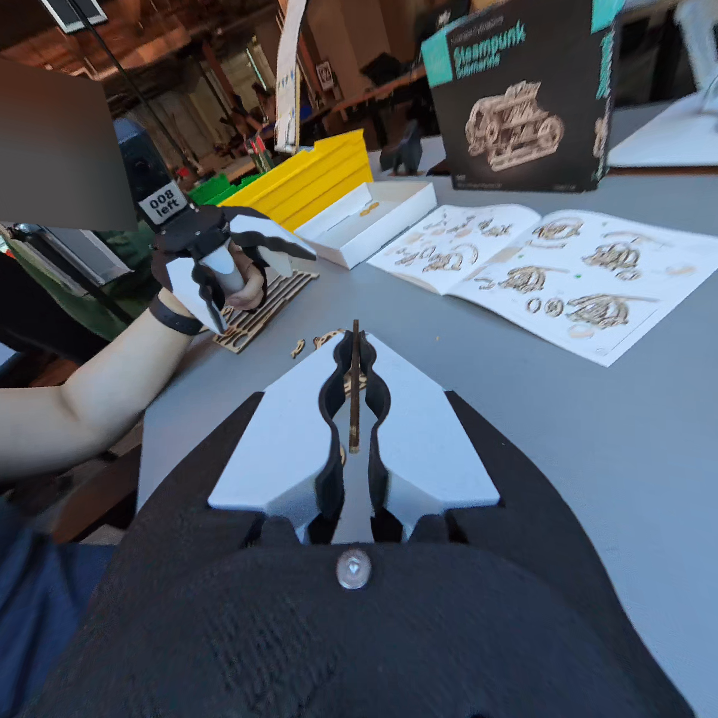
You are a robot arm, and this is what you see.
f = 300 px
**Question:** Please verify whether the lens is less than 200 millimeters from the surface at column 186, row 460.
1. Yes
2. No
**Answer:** 1

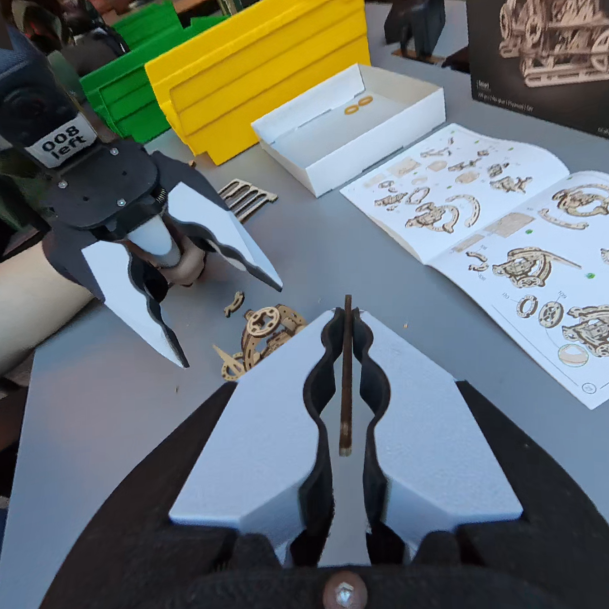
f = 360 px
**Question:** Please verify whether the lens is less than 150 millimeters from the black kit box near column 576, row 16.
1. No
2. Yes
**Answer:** 1

